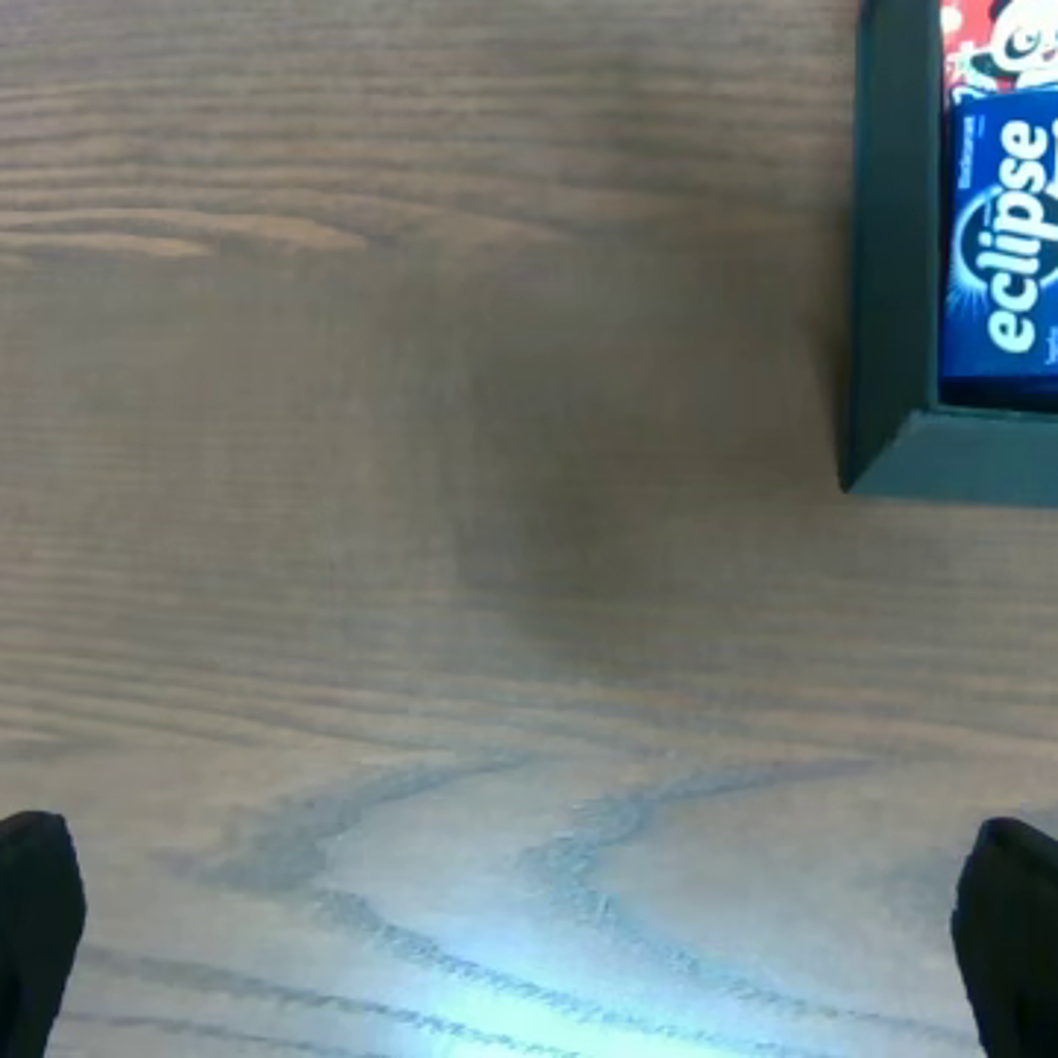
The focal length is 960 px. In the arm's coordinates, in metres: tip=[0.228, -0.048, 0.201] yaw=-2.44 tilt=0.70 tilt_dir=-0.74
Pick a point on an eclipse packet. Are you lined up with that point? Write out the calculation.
Eclipse packet: pixel (1024, 251)
Going straight down, the gripper lands at: (575, 799)
Error right in the image ≈ 0.120 m
Error up in the image ≈ 0.139 m
Image right, in the arm's axes = (cos(yaw), sin(yaw)) = (cos(-2.44), sin(-2.44)) = (-0.764, -0.645)
Image up, in the arm's axes = (-sin(yaw), cos(yaw)) = (0.645, -0.764)
Move = error right · image right + error up · image up = 0.120 · (-0.764, -0.645) + 0.139 · (0.645, -0.764) = (-0.002, -0.184) m
New position = tip + move = (0.228, -0.048) + (-0.002, -0.184) = (0.226, -0.232) m
Length of the move = √((-0.002)² + (-0.184)²) = 0.184 m
Lined up (within 0.02 m)? 0.184 ≥ 0.02, so no
